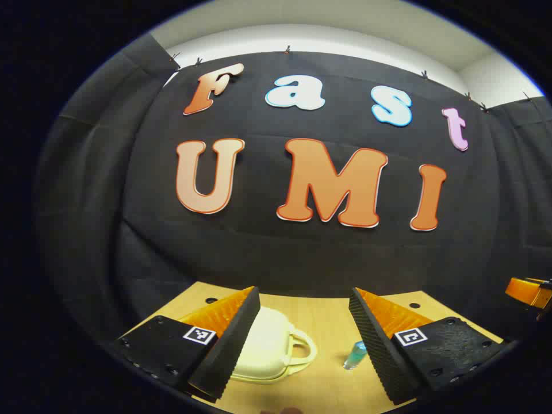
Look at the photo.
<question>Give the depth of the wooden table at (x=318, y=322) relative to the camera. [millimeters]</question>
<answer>I'd say 553 millimeters.</answer>
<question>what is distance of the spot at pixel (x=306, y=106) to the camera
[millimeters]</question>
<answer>608 millimeters from the camera.</answer>
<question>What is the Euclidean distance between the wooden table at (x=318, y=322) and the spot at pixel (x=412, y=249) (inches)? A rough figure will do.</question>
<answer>Best guess: 20 inches.</answer>
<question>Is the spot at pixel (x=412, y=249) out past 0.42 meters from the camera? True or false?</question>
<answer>true</answer>
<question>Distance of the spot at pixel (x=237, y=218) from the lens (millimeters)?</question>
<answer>Around 680 millimeters.</answer>
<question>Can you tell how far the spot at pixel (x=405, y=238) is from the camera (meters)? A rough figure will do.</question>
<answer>Around 0.60 meters.</answer>
